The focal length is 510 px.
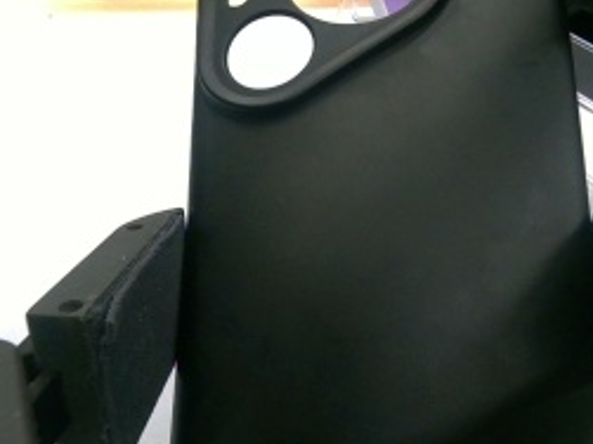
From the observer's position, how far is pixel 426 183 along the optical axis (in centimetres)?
9.1

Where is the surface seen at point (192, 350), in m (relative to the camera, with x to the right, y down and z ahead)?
(-0.019, 0.023, 0.094)

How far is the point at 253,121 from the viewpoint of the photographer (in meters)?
0.10

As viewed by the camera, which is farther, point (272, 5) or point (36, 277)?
point (36, 277)

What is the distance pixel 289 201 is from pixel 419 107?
1.16 inches

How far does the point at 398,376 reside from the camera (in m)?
0.09

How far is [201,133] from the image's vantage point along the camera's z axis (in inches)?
3.95

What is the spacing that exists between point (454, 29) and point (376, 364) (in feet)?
0.21

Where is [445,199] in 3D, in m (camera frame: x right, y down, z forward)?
(0.027, -0.004, 0.090)

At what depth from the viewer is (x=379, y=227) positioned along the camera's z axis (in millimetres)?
91

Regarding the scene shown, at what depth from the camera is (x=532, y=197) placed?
88mm

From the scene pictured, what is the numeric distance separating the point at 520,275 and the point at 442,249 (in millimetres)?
14

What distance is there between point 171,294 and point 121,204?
153mm

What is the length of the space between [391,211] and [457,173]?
0.54 inches

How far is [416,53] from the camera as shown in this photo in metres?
0.10

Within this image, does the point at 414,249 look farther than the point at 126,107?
No

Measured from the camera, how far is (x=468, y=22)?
0.10 meters

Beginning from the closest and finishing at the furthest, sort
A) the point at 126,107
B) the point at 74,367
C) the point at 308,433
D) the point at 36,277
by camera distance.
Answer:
the point at 74,367
the point at 308,433
the point at 36,277
the point at 126,107

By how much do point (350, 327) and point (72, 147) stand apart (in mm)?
208

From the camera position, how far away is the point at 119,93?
29.6 cm

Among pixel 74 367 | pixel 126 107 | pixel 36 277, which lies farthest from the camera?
pixel 126 107

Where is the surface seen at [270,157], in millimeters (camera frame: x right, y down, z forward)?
(-5, -12, 96)

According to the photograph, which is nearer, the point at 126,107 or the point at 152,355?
the point at 152,355
